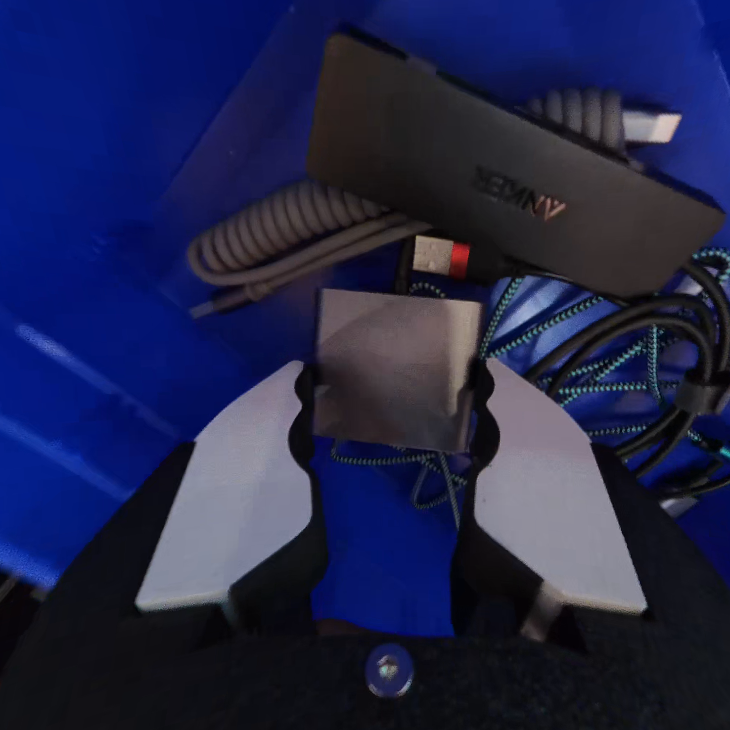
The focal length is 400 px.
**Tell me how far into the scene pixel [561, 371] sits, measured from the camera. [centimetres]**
13.3

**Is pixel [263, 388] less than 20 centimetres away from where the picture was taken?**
Yes

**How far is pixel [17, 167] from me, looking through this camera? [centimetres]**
9.4

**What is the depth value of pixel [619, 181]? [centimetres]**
9.9

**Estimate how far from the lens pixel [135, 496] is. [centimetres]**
7.9

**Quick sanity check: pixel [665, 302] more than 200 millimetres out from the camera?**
No

